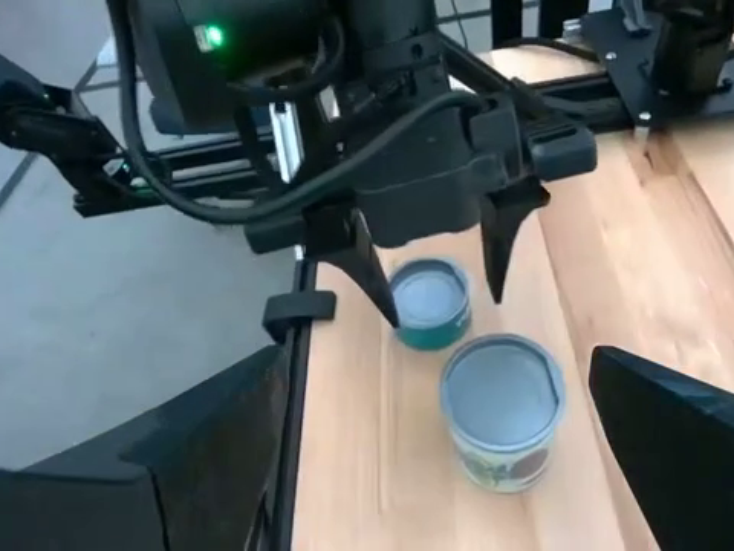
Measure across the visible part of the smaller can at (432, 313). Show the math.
Real size: about 6.9 cm
Edge pixels: (425, 259), (437, 350)
Size in pixels = sqrt((437 - 425)^2 + (350 - 259)^2) = 92 px
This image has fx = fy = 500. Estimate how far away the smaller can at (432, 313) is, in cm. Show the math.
Distance from the camera = focal length * real size / size in pixels = 500 * 6.9 / 92 = 37.5 cm
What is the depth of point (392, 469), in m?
0.32
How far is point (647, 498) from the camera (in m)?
0.09
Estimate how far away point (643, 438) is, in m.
0.09
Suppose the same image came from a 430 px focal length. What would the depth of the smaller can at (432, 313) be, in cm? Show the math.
Distance from the camera = focal length * real size / size in pixels = 430 * 6.9 / 92 = 32.2 cm
